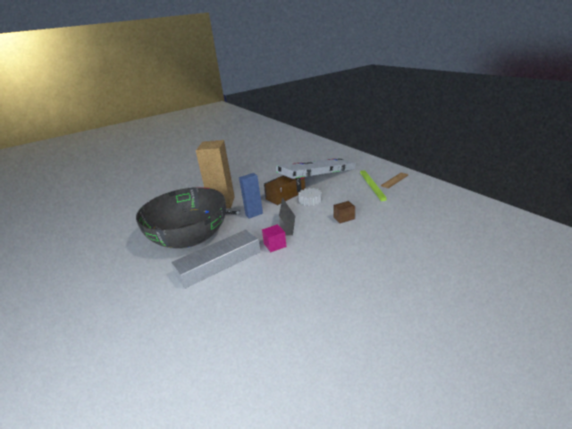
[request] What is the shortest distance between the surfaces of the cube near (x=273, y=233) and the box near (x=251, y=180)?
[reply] 104 millimeters.
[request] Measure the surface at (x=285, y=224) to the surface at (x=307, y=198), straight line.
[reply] 124 millimeters.
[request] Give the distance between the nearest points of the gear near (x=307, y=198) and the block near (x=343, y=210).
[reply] 69 millimeters.
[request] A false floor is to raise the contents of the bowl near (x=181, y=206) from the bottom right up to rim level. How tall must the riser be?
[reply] 65 millimeters.
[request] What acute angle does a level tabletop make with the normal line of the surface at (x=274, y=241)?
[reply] 0°.
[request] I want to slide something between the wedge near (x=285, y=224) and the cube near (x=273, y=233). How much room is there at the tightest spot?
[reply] 10 millimeters.
